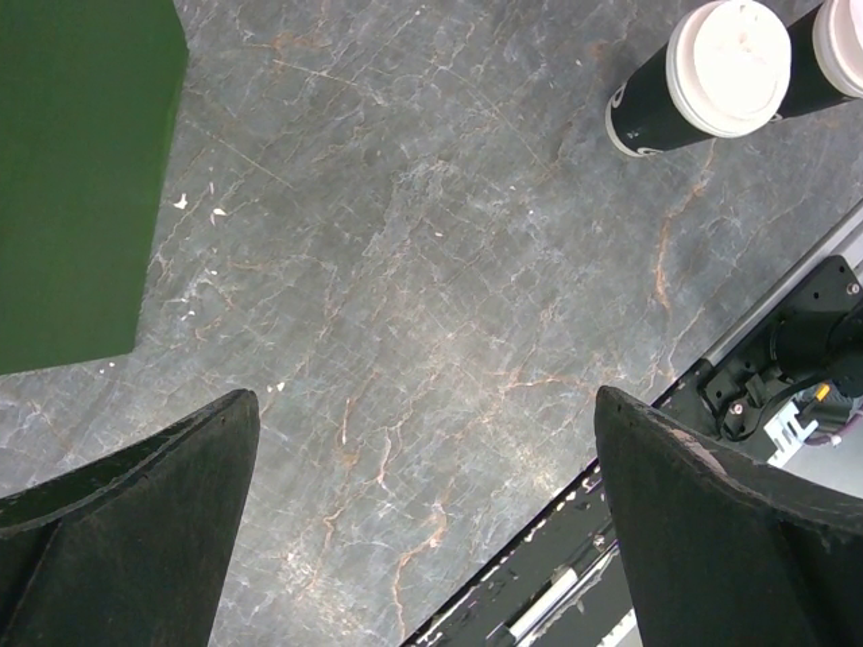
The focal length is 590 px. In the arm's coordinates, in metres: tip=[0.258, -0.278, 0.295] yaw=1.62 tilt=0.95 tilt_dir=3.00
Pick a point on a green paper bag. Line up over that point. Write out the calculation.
Green paper bag: pixel (15, 93)
Spot straight below the gripper: (328, 368)
Gap right in the image ~ -0.111 m
Gap up in the image ~ 0.089 m
Image right, in the arm's axes = (cos(yaw), sin(yaw)) = (cos(1.62), sin(1.62)) = (-0.049, 0.999)
Image up, in the arm's axes = (-sin(yaw), cos(yaw)) = (-0.999, -0.049)
Move = gap right * image right + gap up * image up = -0.111 * (-0.049, 0.999) + 0.089 * (-0.999, -0.049) = (-0.083, -0.115) m
Target = tip + move = (0.258, -0.278) + (-0.083, -0.115) = (0.175, -0.393) m
Distance to move = sqrt((-0.083)**2 + (-0.115)**2) = 0.142 m
Lined up before moving (within 0.02 m)? 0.142 >= 0.02, so no
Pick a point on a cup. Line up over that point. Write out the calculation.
Cup: pixel (705, 90)
Spot straight below the gripper: (328, 368)
Gap right in the image ~ 0.233 m
Gap up in the image ~ 0.179 m
Image right, in the arm's axes = (cos(yaw), sin(yaw)) = (cos(1.62), sin(1.62)) = (-0.049, 0.999)
Image up, in the arm's axes = (-sin(yaw), cos(yaw)) = (-0.999, -0.049)
Move = gap right * image right + gap up * image up = 0.233 * (-0.049, 0.999) + 0.179 * (-0.999, -0.049) = (-0.190, 0.224) m
Target = tip + move = (0.258, -0.278) + (-0.190, 0.224) = (0.068, -0.054) m
Distance to move = sqrt((-0.190)**2 + 0.224**2) = 0.294 m
Lined up before moving (within 0.02 m)? 0.294 >= 0.02, so no
